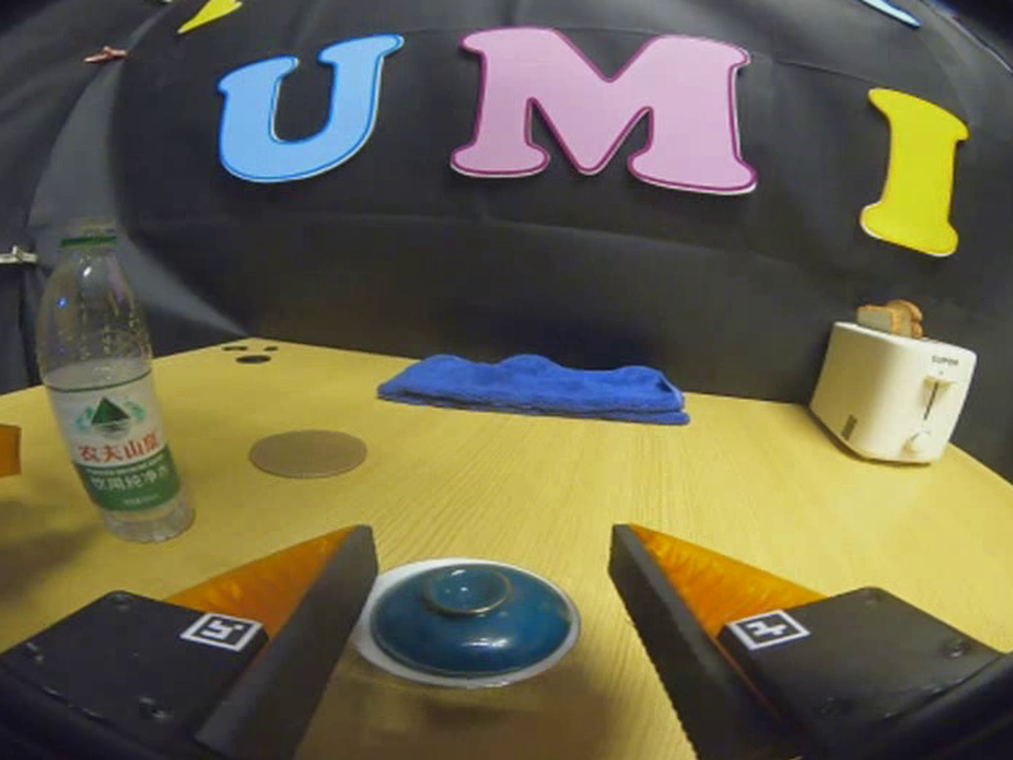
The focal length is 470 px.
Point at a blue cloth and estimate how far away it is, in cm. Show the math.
Location: (526, 387)
Opposite edges: (399, 374), (683, 395)
Apparent size = √((683 − 399)² + (395 − 374)²) = 285 px
Physical size ≈ 35.2 cm
Distance from the camera = focal length × physical size ÷ apparent size = 470 × 35.2 ÷ 285 = 58.0 cm
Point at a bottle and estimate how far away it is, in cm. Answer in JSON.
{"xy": [135, 500], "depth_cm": 20.9}
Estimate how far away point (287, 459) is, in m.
0.377
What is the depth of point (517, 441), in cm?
44.9
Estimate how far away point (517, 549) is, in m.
0.276
